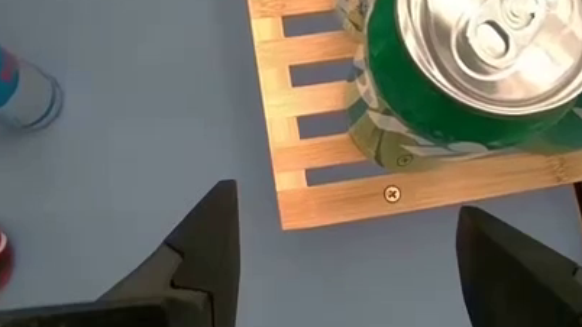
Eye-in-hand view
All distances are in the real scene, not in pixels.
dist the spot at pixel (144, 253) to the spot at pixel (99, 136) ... 10.4 centimetres
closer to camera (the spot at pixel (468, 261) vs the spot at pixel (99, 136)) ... the spot at pixel (468, 261)
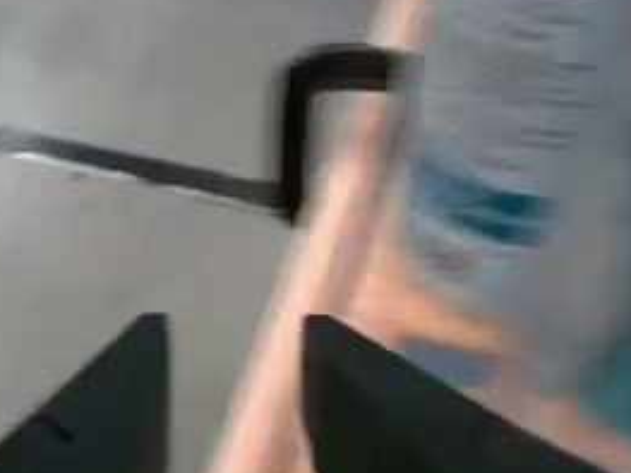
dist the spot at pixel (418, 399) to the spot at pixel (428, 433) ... 0.8 centimetres
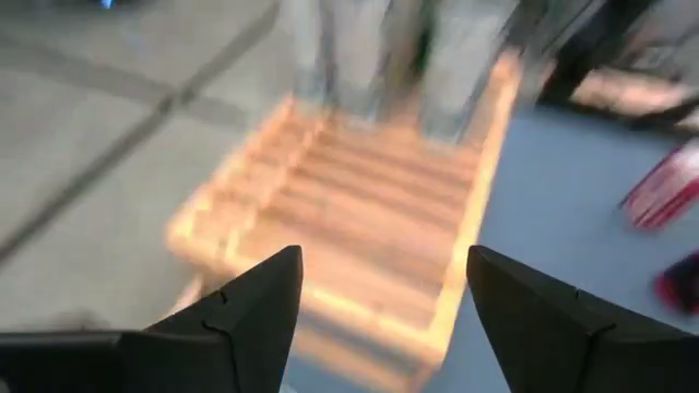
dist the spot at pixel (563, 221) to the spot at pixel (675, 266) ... 14.2 centimetres
